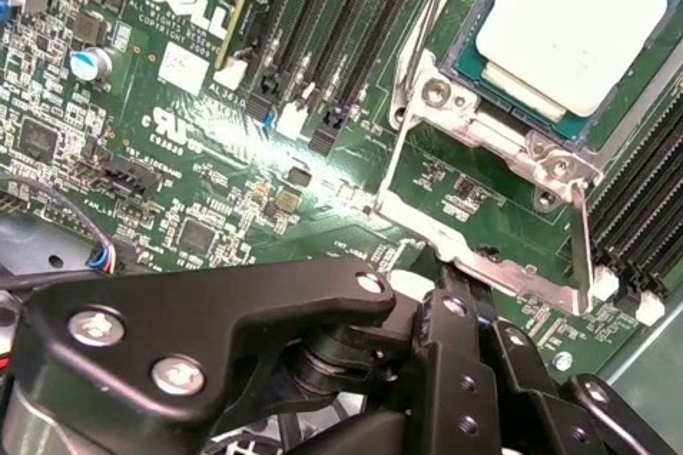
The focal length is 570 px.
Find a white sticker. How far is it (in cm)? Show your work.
Pixel: (183, 69)
Opposite edges: (164, 59), (203, 79)
Span in the image = sqrt((203 - 164)^2 + (79 - 59)^2) = 44 px
Actual span ≈ 1.3 cm
Distance = focal length * actual span / span in the image = 570 * 1.3 / 44 = 16.8 cm
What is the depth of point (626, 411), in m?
0.120
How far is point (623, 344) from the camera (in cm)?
22.5
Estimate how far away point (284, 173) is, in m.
0.192
